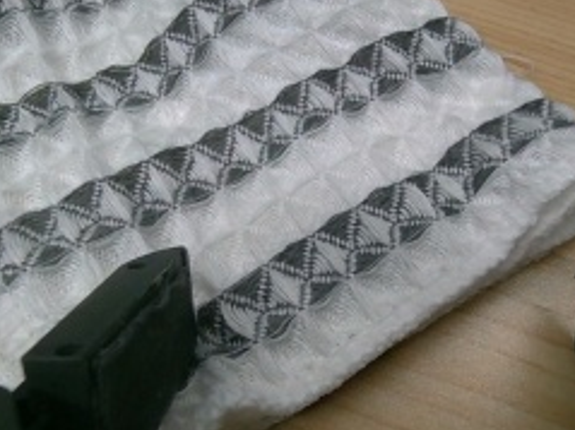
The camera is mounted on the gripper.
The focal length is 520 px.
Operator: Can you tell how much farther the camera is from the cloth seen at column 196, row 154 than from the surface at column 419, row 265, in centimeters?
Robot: 2.3 cm.
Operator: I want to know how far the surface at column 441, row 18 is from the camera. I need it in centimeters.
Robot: 13.4 cm.
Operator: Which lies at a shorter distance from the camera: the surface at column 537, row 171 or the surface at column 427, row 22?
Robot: The surface at column 537, row 171.
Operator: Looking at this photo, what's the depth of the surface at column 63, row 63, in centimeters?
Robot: 14.8 cm.
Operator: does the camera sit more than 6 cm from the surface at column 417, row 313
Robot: Yes.
